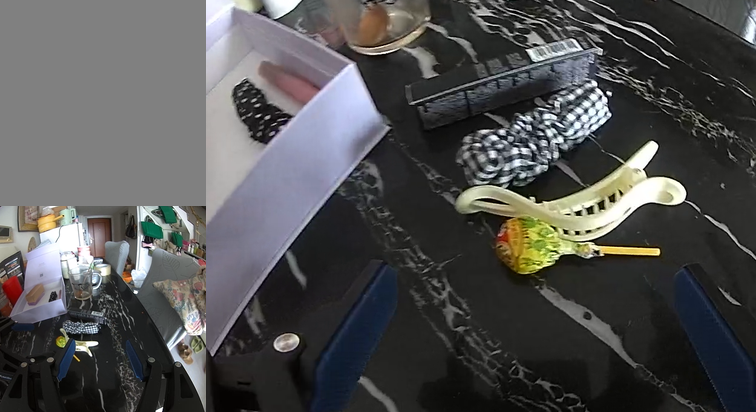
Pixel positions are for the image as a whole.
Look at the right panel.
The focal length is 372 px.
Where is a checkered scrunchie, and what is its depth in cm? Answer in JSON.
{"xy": [534, 139], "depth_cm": 18.8}
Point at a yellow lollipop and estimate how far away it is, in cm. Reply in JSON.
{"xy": [534, 252], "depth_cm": 15.6}
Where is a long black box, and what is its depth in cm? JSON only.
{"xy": [504, 82], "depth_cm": 21.4}
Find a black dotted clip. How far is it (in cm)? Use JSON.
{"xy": [258, 115], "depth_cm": 20.1}
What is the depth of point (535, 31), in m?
0.273
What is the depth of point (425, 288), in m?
0.168
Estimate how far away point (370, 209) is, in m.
0.192
